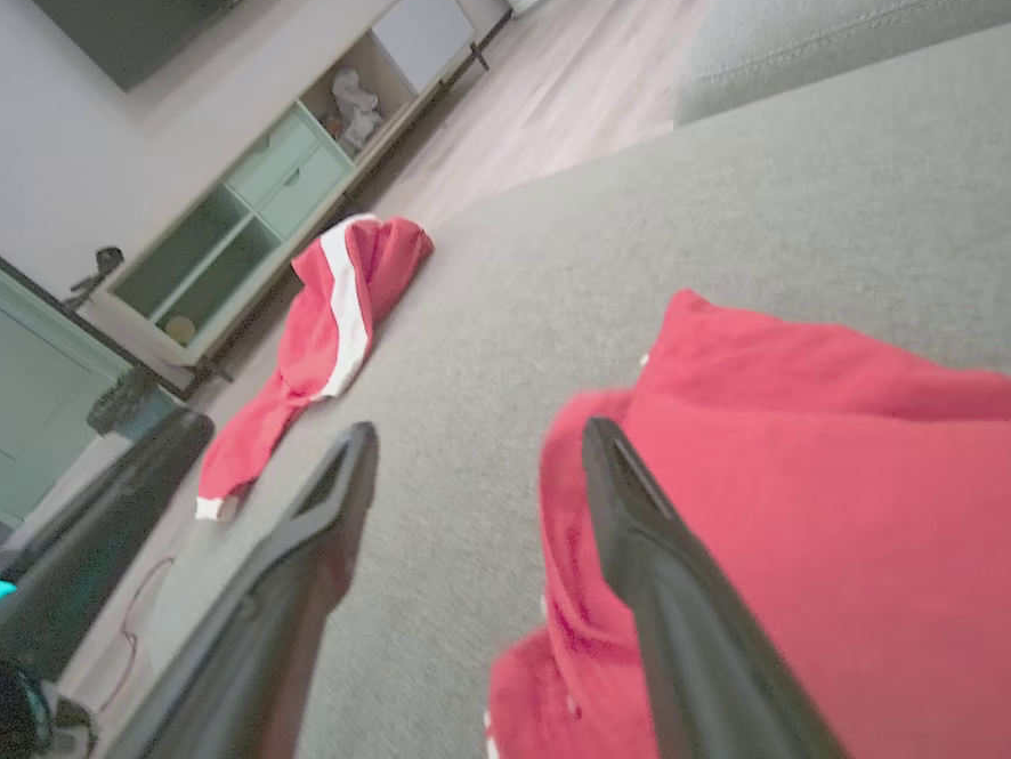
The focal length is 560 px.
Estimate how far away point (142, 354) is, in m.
1.95
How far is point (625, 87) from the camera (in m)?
1.48
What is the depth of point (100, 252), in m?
1.84
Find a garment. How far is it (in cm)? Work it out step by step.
Pixel: (358, 264)
Edge pixels: (201, 517), (383, 223)
Apparent span = √((383 - 201)² + (517 - 223)²) = 346 px
Physical span ≈ 27.5 cm
Depth = focal length · physical span / apparent span = 560 · 27.5 / 346 = 44.5 cm
